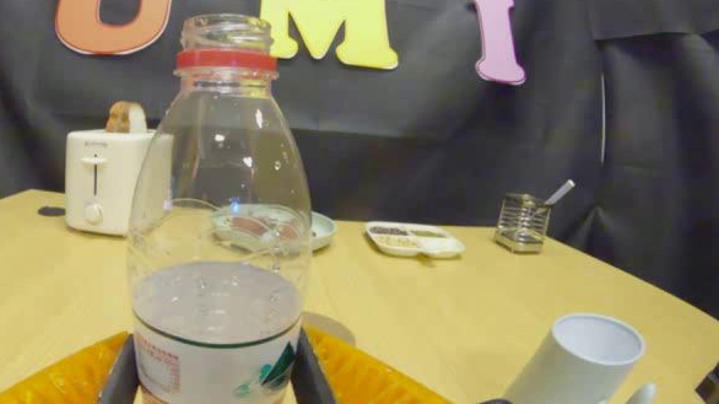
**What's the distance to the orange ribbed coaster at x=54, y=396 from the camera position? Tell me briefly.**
That's 0.076 meters.

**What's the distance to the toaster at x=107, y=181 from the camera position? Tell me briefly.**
That's 0.461 meters.

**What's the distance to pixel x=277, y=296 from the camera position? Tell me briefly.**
That's 0.112 meters.

